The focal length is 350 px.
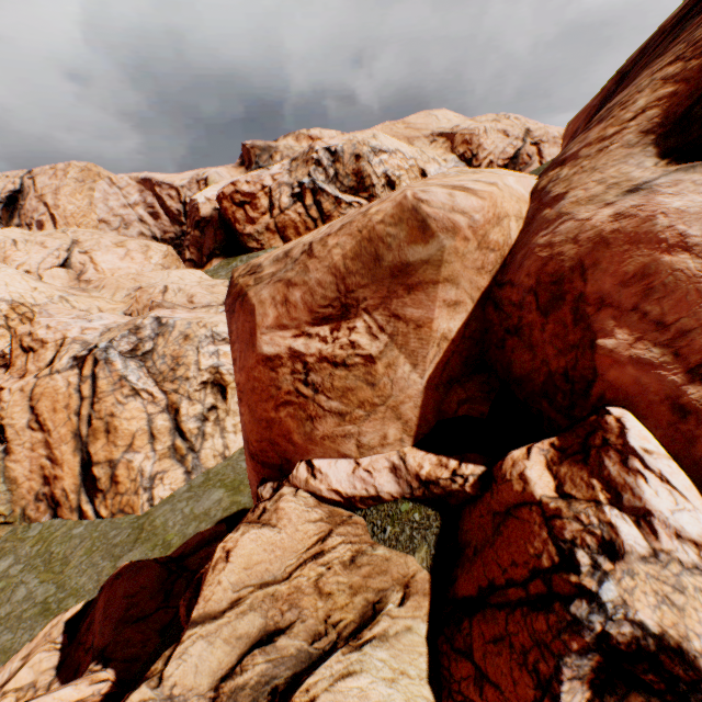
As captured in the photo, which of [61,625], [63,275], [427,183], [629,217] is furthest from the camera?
[63,275]

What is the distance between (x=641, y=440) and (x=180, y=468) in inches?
707

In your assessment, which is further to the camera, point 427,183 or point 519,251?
point 427,183

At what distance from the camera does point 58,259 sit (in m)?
43.3

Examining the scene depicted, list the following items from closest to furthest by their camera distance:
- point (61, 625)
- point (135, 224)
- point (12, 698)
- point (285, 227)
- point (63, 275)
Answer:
1. point (12, 698)
2. point (61, 625)
3. point (63, 275)
4. point (285, 227)
5. point (135, 224)

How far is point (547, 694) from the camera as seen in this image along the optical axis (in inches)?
71.2

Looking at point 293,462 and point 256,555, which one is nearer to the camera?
point 256,555

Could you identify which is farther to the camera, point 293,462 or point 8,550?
point 8,550

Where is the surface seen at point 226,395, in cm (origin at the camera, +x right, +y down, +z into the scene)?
(-632, 226, 1783)

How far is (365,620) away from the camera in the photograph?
2719mm

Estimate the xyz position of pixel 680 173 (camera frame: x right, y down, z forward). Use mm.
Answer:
(2405, -1292, 2561)

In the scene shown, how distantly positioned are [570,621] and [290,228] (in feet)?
189

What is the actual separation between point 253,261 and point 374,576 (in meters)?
3.92

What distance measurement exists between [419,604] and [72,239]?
190ft

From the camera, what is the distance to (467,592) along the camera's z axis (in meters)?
2.54

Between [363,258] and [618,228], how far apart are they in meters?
2.00

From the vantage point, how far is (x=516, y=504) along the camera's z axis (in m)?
2.48

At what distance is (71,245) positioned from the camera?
44562 mm

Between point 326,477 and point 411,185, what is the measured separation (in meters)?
3.08

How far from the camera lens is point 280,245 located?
183 feet

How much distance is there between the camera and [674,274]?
7.57 feet

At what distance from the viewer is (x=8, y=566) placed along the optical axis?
1433 centimetres

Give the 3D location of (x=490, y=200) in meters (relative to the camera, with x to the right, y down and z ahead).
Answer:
(1.36, -1.46, 3.40)
